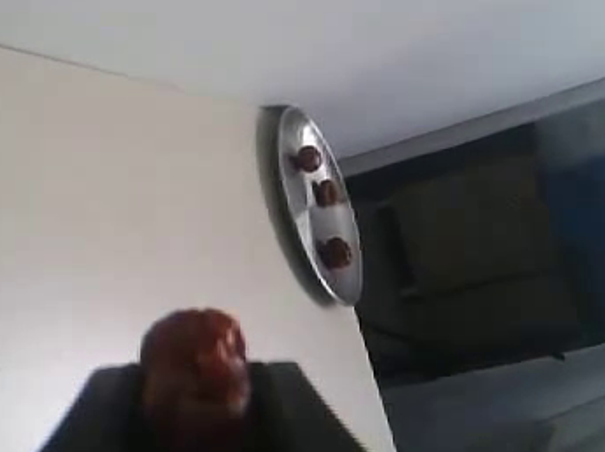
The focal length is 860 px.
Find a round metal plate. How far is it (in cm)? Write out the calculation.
Position in the image: (318, 223)
Opposite edges: (287, 107), (348, 303)
Size in pixels = sqrt((348 - 287)**2 + (303 - 107)**2) = 205 px
Physical size ~ 19.9 cm
Depth = focal length * physical size / size in pixels = 860 * 19.9 / 205 = 83.5 cm
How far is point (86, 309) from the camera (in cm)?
45.0
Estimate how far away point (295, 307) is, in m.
0.73
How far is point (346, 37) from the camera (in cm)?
65.5
